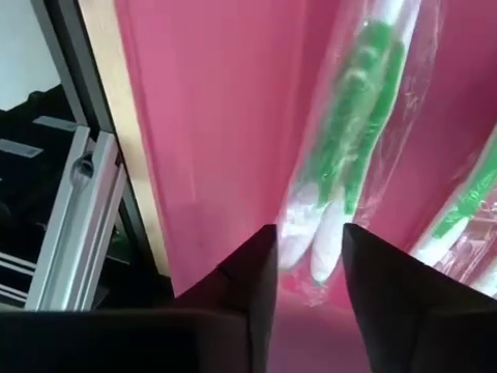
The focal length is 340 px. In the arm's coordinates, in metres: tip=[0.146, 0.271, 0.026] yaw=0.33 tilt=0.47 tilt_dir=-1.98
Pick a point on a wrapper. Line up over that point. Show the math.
Wrapper: pixel (356, 133)
Going straight down, the gripper lands at: (331, 201)
Error right in the picture: about 0.005 m
Error up in the picture: about 0.029 m
Picture right, in the arm's axes = (cos(yaw), sin(yaw)) = (cos(0.33), sin(0.33)) = (0.946, 0.324)
Picture up, in the arm's axes = (-sin(yaw), cos(yaw)) = (-0.324, 0.946)
Move = error right * picture right + error up * picture up = 0.005 * (0.946, 0.324) + 0.029 * (-0.324, 0.946) = (-0.005, 0.029) m
New position = tip + move = (0.146, 0.271) + (-0.005, 0.029) = (0.141, 0.300) m
Distance to move = sqrt((-0.005)^2 + 0.029^2) = 0.029 m
Lined up already (within 0.02 m)? 0.029 >= 0.02, so no
